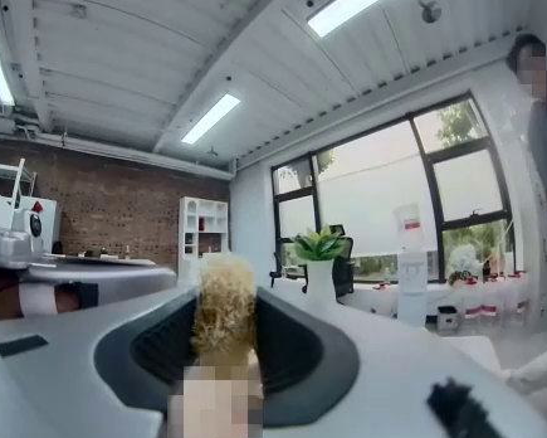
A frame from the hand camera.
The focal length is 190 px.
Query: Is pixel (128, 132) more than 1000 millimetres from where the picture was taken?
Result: yes
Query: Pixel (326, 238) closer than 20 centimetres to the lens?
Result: no
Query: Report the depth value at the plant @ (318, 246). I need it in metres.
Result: 0.560
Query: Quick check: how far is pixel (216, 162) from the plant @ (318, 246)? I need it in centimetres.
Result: 406.2
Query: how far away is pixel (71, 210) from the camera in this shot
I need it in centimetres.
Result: 195.6
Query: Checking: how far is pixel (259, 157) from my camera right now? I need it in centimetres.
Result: 368.6
